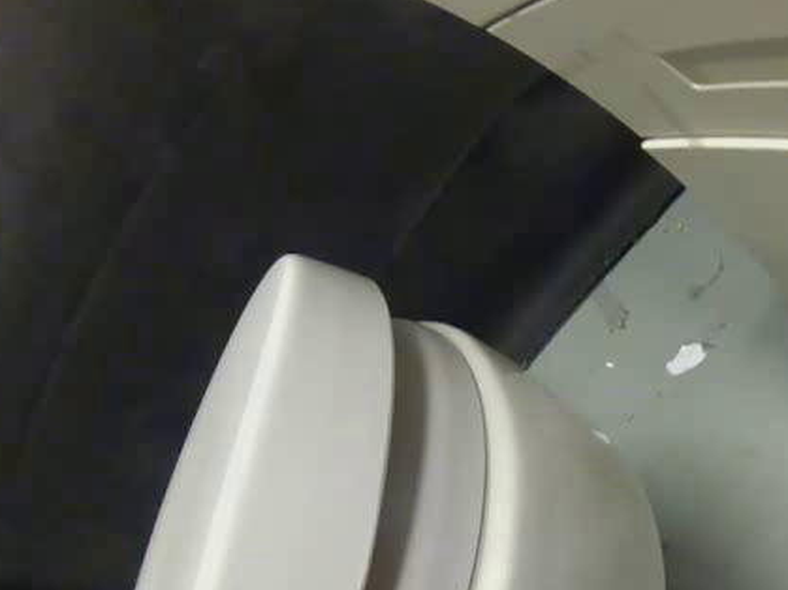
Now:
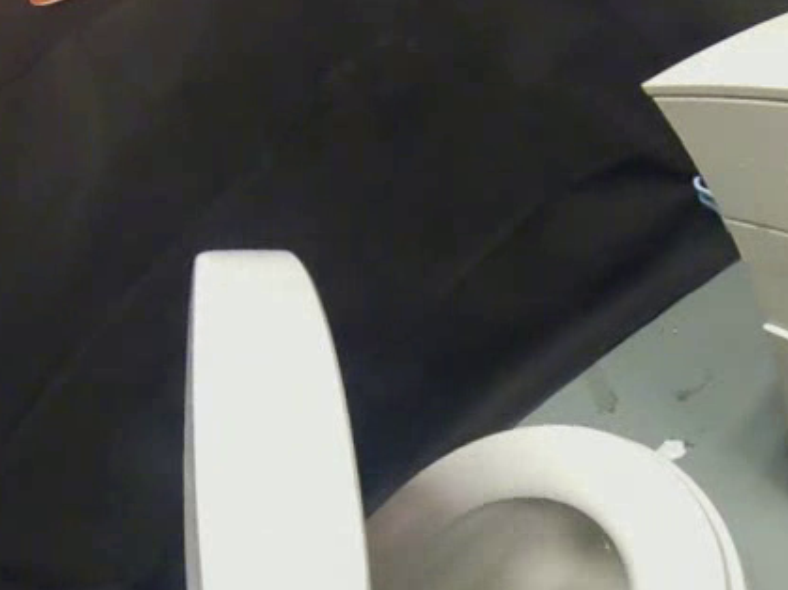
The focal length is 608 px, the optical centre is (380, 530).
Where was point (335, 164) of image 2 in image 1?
[239, 140]
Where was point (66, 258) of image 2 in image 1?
[16, 291]
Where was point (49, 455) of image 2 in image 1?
[62, 474]
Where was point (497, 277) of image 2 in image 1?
[461, 211]
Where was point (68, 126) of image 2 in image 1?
out of view
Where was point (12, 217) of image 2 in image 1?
out of view
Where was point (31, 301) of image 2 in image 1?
out of view
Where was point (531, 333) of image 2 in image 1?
[523, 264]
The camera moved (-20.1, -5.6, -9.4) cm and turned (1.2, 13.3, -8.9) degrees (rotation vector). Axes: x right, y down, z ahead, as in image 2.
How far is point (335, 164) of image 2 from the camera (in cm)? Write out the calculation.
In image 1: (239, 140)
Lens distortion: too large to triangulate
Depth by eye ~ 77.1 cm
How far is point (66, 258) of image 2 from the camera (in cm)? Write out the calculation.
In image 1: (16, 291)
Lens distortion: too large to triangulate
Depth by eye ~ 71.9 cm
